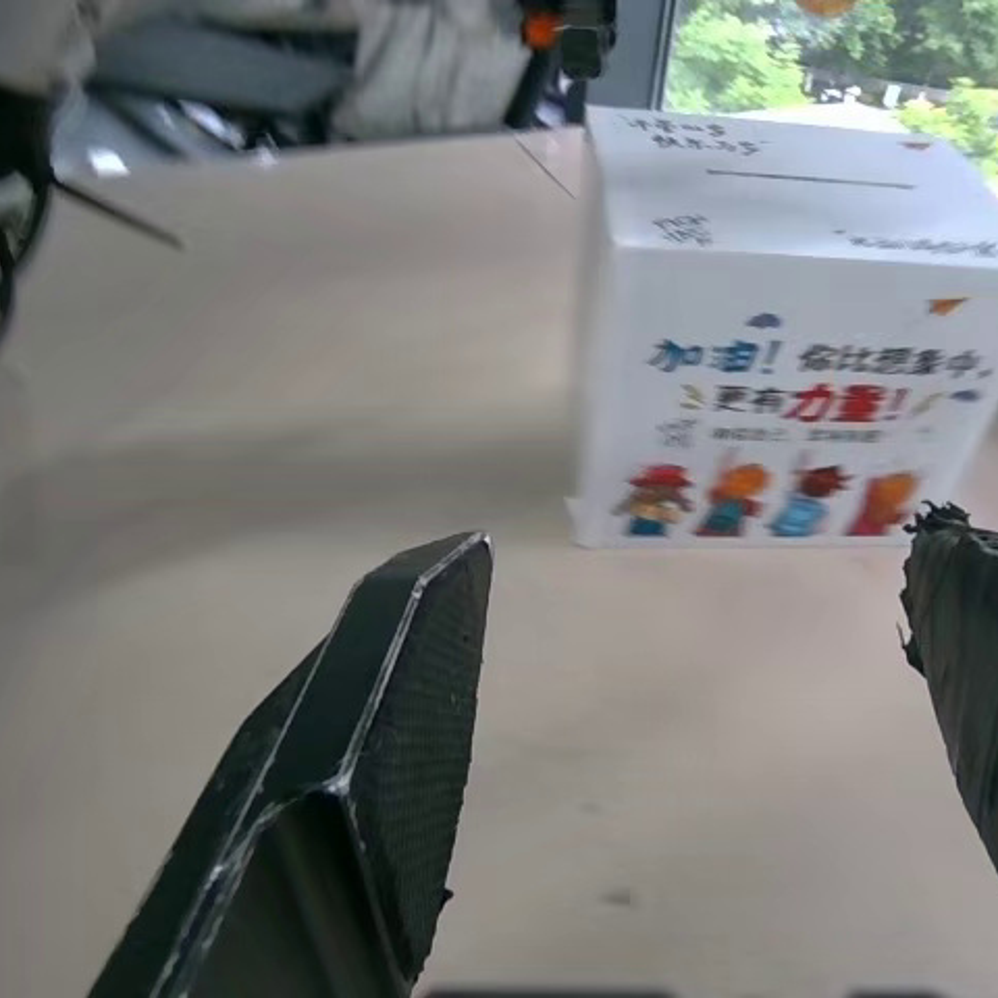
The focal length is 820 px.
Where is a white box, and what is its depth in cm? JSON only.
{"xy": [818, 302], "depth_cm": 30.4}
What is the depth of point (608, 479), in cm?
34.6
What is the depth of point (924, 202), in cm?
32.8
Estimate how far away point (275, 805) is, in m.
0.057
